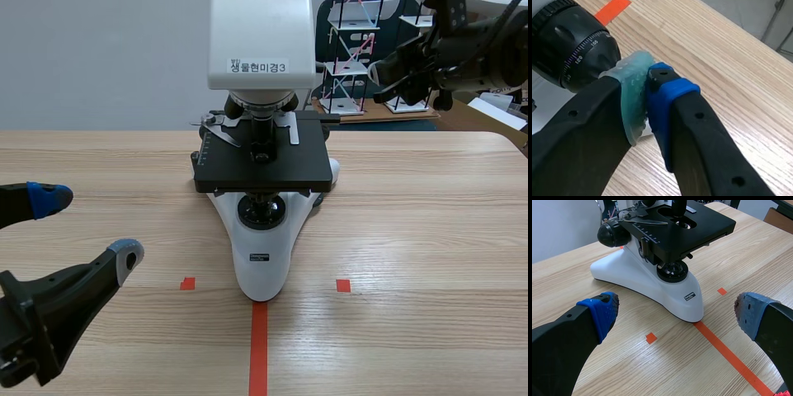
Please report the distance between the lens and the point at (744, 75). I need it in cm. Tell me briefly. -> The camera is 39.6 centimeters from the point at (744, 75).
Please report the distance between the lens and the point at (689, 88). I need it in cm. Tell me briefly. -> The camera is 10.4 centimeters from the point at (689, 88).
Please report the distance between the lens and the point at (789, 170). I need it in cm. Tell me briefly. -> The camera is 36.0 centimeters from the point at (789, 170).
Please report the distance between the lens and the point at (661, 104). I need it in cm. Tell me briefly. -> The camera is 10.6 centimeters from the point at (661, 104).
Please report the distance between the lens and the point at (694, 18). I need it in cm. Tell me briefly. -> The camera is 41.8 centimeters from the point at (694, 18).
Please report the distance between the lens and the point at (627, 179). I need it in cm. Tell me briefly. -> The camera is 33.2 centimeters from the point at (627, 179).
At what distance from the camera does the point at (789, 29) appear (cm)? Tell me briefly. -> 138.8 centimeters.
